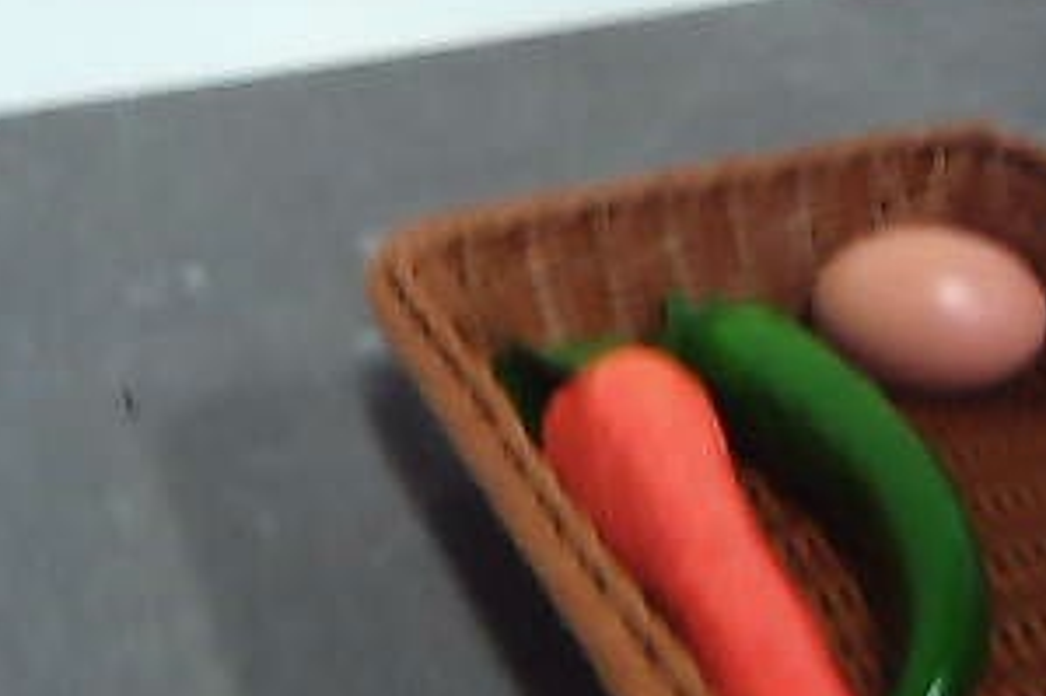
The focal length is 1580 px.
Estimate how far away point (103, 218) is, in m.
0.613
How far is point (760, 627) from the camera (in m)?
0.311
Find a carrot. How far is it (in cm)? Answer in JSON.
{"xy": [631, 428], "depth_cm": 35.7}
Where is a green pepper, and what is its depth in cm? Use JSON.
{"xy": [820, 428], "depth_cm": 37.2}
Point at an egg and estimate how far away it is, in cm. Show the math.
Position in the image: (928, 306)
Opposite edges: (930, 225), (930, 389)
Size in the image = 389 − 225 = 164 px
Actual size ≈ 4.4 cm
Distance from the camera = focal length × actual size / size in the image = 1580 × 4.4 / 164 = 42.4 cm
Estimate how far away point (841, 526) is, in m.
0.370
